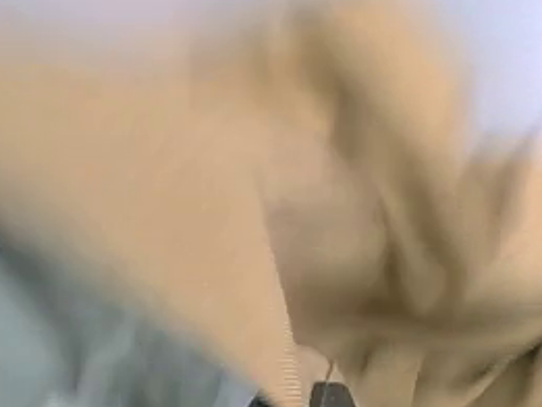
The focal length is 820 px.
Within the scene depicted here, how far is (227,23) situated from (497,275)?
0.13 m

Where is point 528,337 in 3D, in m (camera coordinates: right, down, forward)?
(0.103, 0.053, 0.315)

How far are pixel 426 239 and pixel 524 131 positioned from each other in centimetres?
5.8

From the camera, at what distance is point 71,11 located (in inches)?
10.23

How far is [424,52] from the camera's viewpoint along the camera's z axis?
10.51 inches

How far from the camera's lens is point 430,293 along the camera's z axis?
0.997 ft

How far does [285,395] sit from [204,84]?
0.517ft

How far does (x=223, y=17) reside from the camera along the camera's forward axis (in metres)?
0.26

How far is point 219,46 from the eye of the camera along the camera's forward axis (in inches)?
10.51

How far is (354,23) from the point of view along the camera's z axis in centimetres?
25.6

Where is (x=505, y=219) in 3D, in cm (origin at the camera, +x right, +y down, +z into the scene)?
(8.9, 0.6, 30.3)

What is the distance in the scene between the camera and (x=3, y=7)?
25.8cm

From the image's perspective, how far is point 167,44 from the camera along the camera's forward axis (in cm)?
26.8

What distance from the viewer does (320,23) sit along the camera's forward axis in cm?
25.7

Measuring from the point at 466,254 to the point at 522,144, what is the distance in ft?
0.17

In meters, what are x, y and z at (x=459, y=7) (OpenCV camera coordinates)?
(0.058, -0.060, 0.254)
